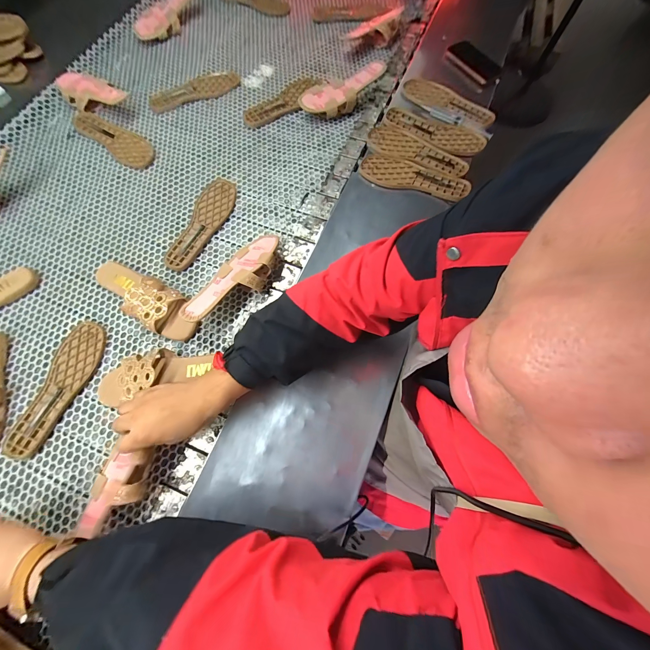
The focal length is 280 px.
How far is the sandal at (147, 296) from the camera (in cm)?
54.6
